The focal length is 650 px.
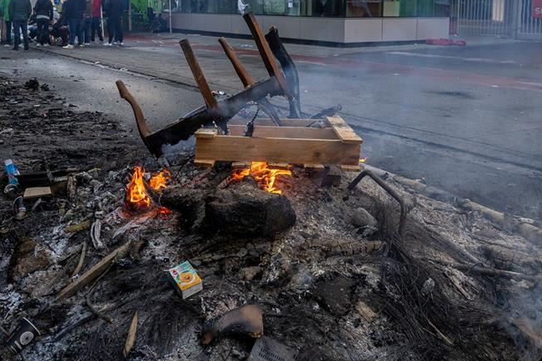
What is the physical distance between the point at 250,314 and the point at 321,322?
1.06ft

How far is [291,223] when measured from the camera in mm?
3331

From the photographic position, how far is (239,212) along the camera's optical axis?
10.7 feet

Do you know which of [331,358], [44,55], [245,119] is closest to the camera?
[331,358]

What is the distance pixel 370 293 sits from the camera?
3074mm

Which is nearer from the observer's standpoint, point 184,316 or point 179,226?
point 184,316

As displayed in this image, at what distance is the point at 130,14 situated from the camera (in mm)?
26267

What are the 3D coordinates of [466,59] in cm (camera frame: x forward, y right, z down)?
(1527, 460, -287)

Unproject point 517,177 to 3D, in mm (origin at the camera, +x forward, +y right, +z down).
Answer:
(5404, 2026, -32)

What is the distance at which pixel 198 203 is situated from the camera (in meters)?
3.47

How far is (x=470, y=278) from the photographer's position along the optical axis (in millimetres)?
3358

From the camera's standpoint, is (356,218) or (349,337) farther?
(356,218)

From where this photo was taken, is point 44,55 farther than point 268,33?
Yes

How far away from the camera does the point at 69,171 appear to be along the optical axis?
5024mm

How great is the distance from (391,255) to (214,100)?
151 cm

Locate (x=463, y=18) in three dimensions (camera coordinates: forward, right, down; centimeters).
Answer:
(2238, 669, -565)

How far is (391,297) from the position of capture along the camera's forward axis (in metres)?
3.07

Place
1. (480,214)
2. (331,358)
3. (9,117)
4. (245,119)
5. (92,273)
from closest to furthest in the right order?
1. (331,358)
2. (92,273)
3. (480,214)
4. (245,119)
5. (9,117)

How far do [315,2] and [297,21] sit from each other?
0.96 m

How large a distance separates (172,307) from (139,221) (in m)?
0.84

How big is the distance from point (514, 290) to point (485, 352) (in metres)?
0.57

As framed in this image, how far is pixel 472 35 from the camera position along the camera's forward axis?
21756mm

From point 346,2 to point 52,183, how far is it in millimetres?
14770
